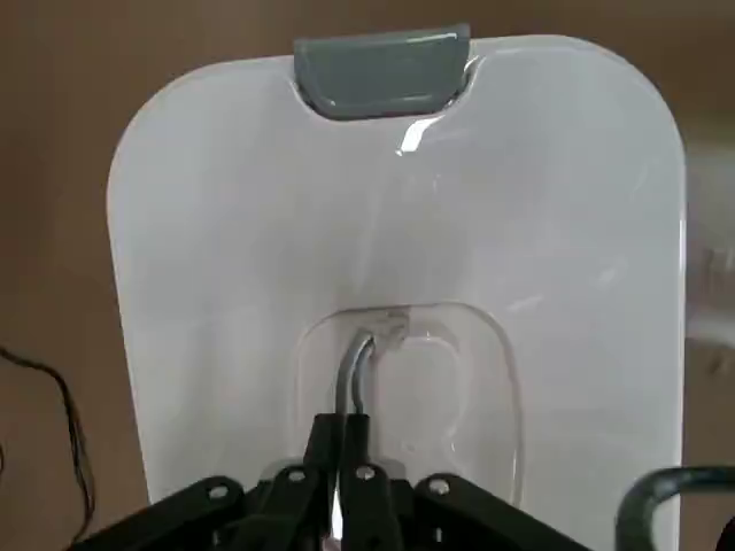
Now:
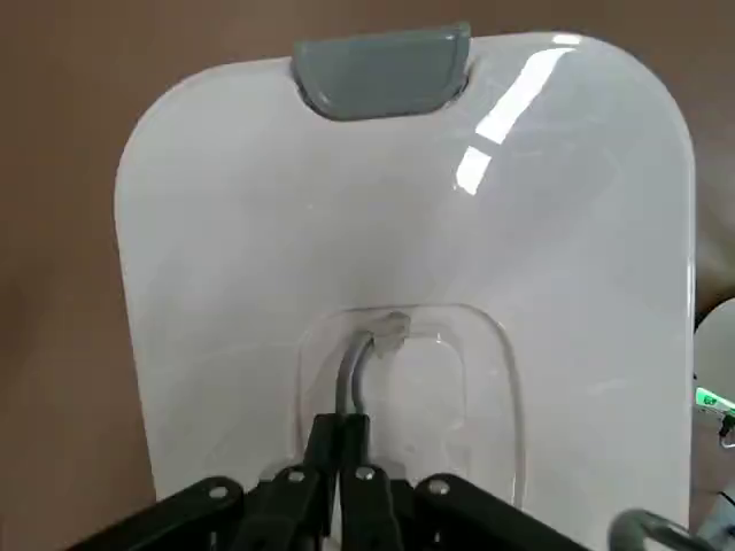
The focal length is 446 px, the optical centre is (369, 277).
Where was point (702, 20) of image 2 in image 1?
out of view
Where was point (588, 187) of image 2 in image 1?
out of view
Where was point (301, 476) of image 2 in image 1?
on the gripper
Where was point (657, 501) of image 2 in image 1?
out of view
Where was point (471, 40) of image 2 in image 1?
moved
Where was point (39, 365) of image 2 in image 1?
[66, 233]
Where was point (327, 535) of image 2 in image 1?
moved
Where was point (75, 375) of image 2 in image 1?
[104, 238]
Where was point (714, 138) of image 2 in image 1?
out of view
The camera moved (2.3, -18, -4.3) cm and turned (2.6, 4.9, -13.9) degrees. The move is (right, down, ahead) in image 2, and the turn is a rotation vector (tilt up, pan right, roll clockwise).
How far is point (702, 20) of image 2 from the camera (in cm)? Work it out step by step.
In image 1: out of view, so can't triangulate
Estimated depth ≈ 48.3 cm
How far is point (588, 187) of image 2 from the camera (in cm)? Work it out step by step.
In image 1: out of view, so can't triangulate
Estimated depth ≈ 15.9 cm
